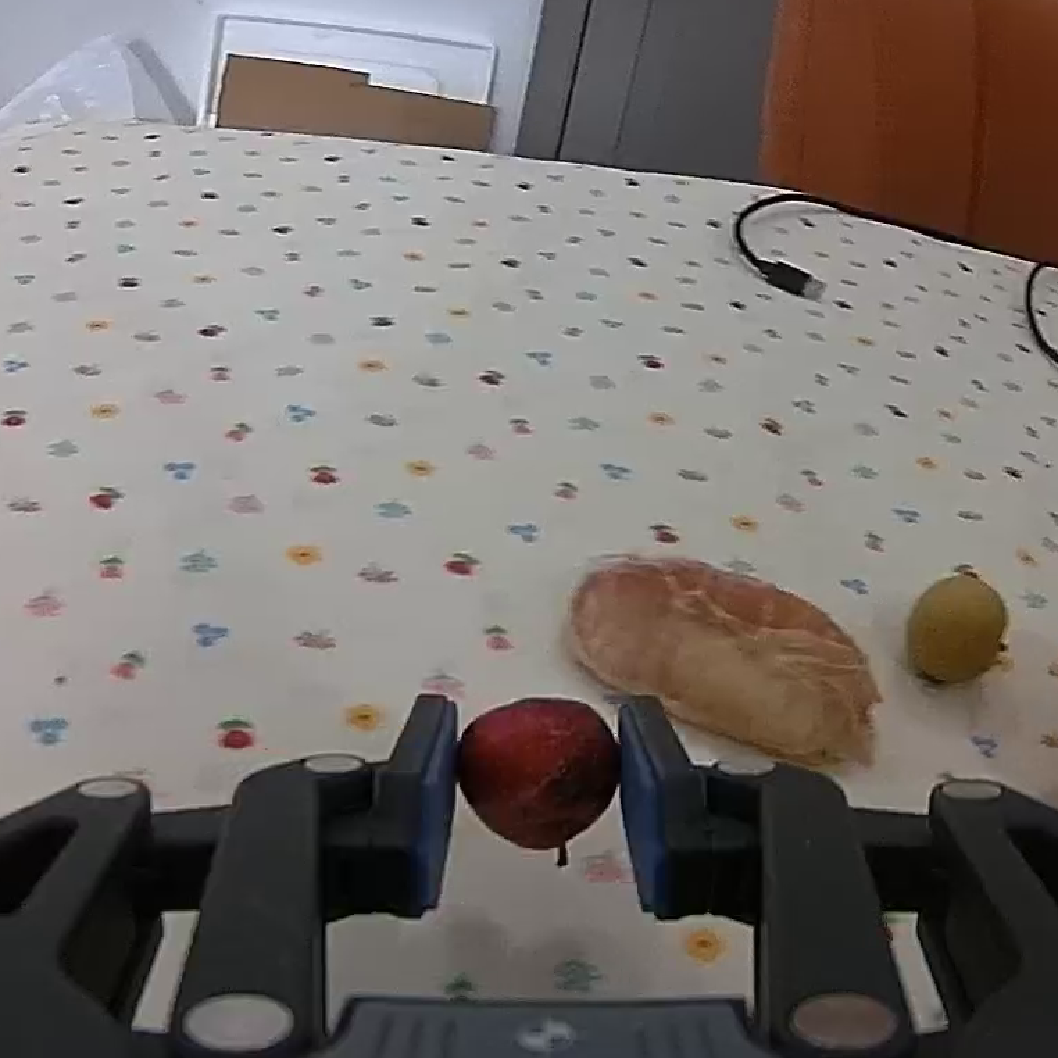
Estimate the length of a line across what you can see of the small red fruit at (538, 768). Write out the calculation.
True size ≈ 2.0 cm
Endpoints: (538, 699), (538, 849)
Size in pixels = 849 - 699 = 150 px
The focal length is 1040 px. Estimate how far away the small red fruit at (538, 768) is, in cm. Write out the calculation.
Depth = focal length * true size / size in pixels = 1040 * 2.0 / 150 = 13.9 cm
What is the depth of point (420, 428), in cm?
28.9
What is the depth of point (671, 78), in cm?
162.2
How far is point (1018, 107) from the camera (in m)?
0.679
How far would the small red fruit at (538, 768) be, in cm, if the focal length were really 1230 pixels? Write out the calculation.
Depth = focal length * true size / size in pixels = 1230 * 2.0 / 150 = 16.4 cm
